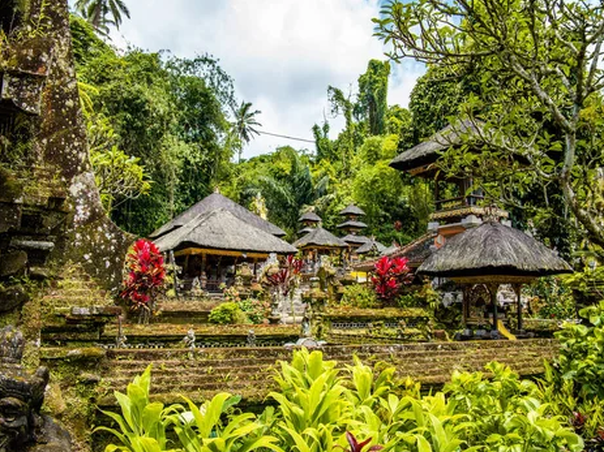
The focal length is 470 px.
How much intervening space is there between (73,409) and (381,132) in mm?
52888

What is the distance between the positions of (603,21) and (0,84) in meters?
5.72

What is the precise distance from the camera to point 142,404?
253 cm

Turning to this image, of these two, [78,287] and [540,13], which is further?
[540,13]

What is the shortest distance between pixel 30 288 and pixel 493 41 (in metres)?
6.06

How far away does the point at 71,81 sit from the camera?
15.6ft

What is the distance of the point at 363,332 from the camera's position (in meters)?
11.4

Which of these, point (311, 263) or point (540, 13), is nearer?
point (540, 13)

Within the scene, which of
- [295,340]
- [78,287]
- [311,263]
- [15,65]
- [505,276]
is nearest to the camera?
[15,65]

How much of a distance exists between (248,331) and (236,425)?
7.20m

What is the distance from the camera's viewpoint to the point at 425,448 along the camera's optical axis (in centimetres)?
242

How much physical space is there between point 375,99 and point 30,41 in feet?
179

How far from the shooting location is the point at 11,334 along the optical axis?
7.45ft

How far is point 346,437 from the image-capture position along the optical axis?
2.27 metres

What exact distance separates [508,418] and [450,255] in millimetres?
10086

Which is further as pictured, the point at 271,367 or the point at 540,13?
the point at 540,13

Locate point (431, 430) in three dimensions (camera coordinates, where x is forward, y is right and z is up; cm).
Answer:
(279, 75, -120)

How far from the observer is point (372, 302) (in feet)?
49.1

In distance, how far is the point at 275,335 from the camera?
400 inches

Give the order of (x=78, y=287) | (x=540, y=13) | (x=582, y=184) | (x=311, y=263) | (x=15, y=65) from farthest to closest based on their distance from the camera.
(x=311, y=263) → (x=582, y=184) → (x=540, y=13) → (x=78, y=287) → (x=15, y=65)

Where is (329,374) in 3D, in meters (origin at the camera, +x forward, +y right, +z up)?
(2.85, 0.16, -0.90)

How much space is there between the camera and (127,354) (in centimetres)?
453

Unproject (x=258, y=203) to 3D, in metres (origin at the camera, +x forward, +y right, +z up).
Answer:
(35.18, -3.28, 1.67)
